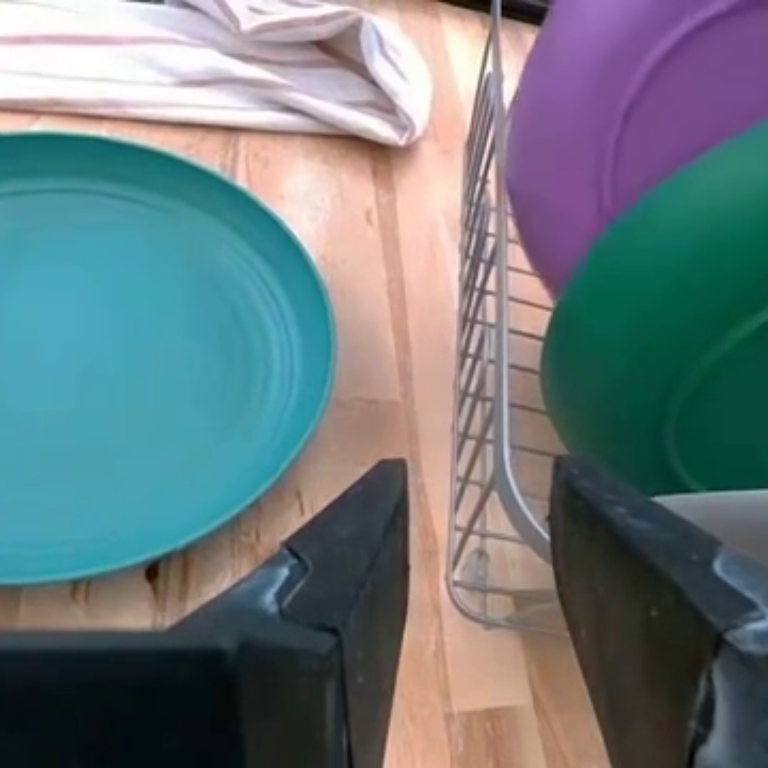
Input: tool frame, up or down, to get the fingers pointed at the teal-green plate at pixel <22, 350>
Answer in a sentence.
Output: The gripper should go down.
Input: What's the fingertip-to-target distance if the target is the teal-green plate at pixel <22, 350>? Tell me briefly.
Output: 30.4 cm in a straight line.
